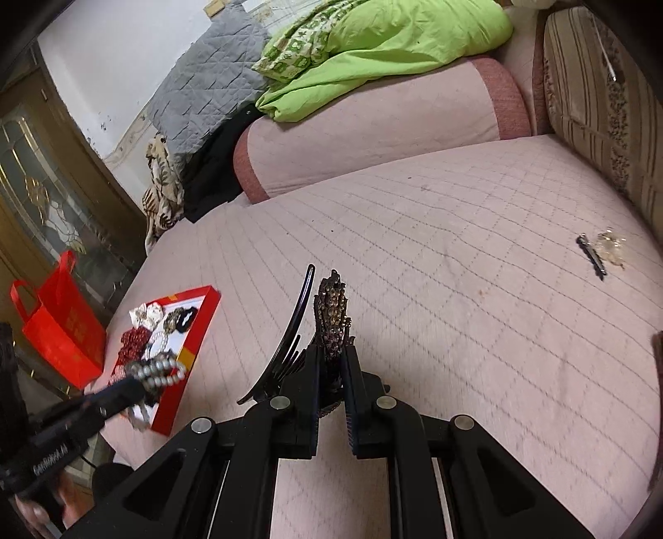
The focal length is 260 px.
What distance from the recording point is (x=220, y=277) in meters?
0.475

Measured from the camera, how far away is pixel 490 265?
241mm

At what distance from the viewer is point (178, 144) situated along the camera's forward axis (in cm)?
68.8

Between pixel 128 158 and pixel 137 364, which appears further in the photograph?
pixel 128 158

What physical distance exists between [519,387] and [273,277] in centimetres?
35.7

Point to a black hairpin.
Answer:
[594, 256]

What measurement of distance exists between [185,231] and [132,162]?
30.58 inches

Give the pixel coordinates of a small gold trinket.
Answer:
(613, 245)

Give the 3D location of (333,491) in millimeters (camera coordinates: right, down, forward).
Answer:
(5, 172, 165)

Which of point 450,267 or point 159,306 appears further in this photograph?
point 159,306

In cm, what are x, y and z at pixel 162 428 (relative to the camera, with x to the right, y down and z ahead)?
(-22.3, 19.1, 25.0)

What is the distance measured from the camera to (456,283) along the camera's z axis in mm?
249

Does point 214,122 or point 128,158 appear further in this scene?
point 128,158

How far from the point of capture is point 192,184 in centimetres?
76.3

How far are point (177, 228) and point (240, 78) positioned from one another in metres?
0.593

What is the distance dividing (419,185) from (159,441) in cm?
57.7

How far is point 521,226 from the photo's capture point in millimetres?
249

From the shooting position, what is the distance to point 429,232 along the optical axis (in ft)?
1.026

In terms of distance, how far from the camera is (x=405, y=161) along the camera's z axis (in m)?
0.474
